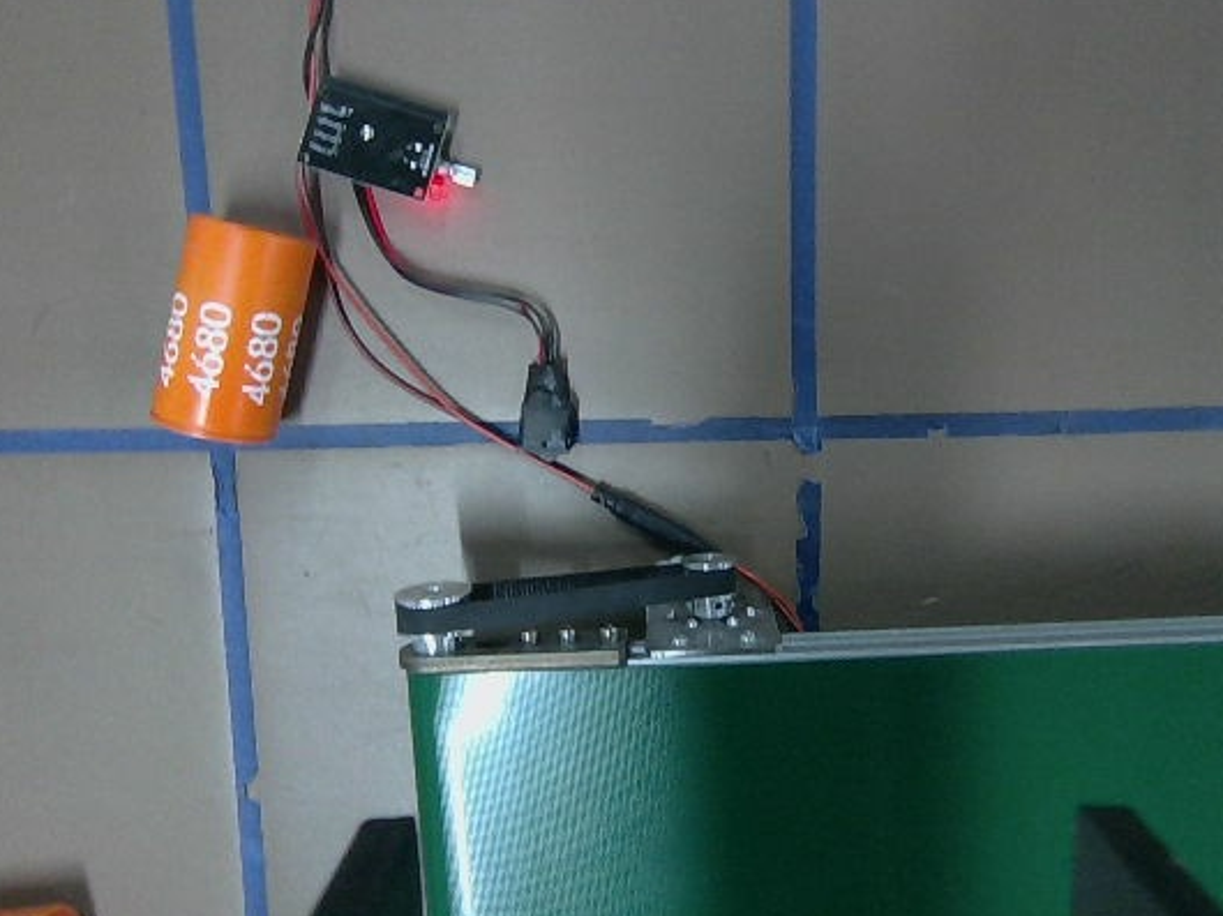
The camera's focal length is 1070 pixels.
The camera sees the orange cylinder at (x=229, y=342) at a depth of 15.8 in.
